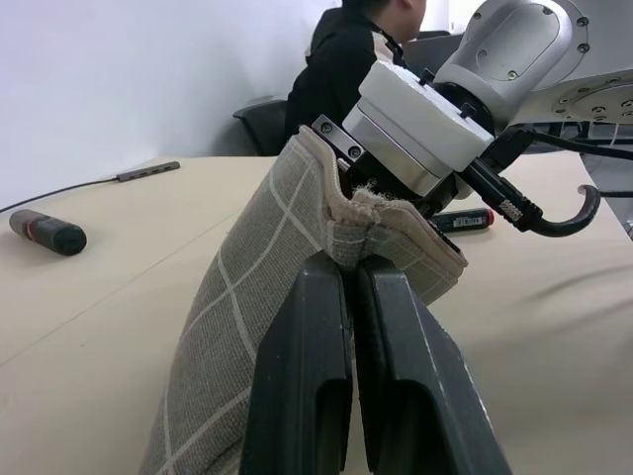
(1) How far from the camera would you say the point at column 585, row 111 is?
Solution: 20.0 centimeters
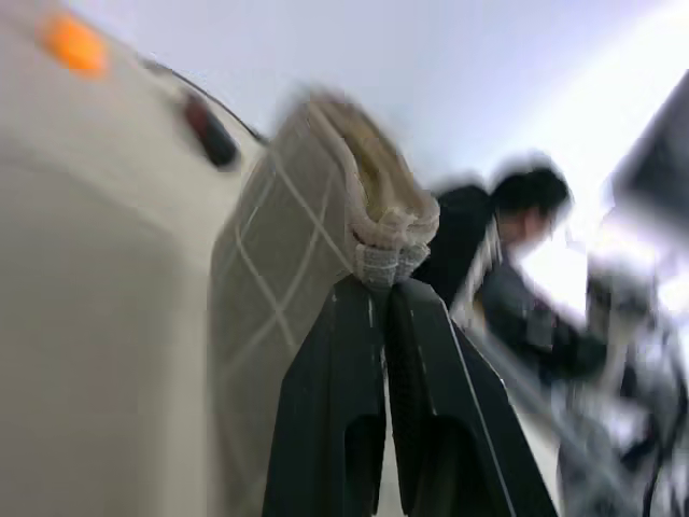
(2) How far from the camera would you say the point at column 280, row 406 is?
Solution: 6.3 centimeters
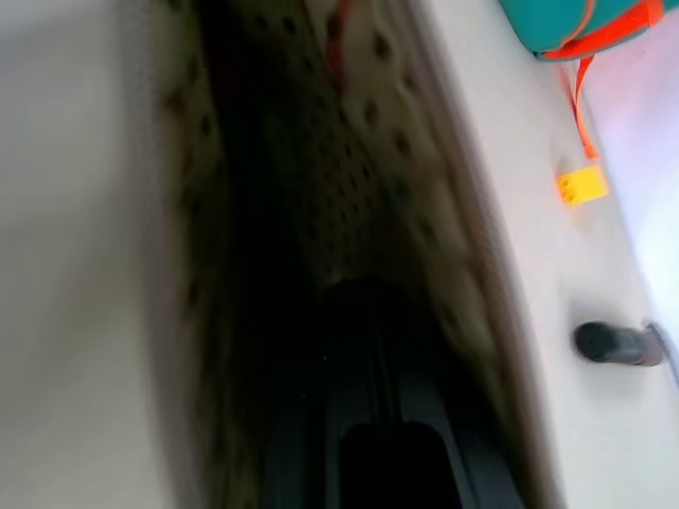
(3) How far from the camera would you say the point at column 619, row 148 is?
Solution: 60.0 centimeters
